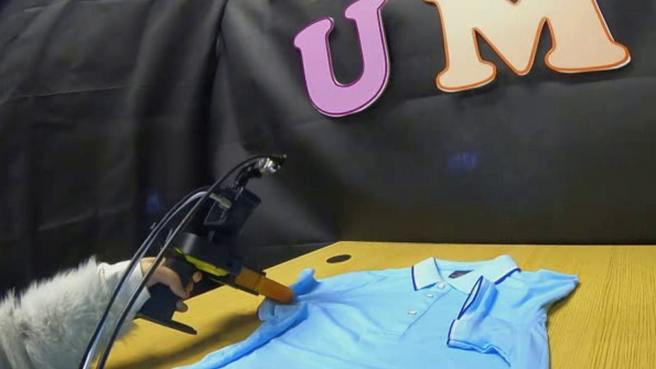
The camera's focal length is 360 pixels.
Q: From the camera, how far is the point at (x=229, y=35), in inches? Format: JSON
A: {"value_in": 40.8}
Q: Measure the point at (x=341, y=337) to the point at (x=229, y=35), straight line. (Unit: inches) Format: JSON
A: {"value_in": 41.9}
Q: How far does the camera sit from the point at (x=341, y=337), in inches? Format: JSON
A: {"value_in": 14.5}
